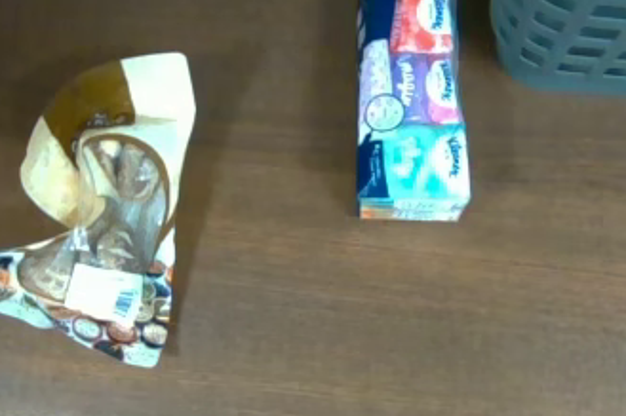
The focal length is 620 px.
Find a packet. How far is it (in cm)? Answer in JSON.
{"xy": [80, 283], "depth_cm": 41.6}
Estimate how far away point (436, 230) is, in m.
0.448
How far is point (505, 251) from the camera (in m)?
0.441
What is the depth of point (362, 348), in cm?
43.3
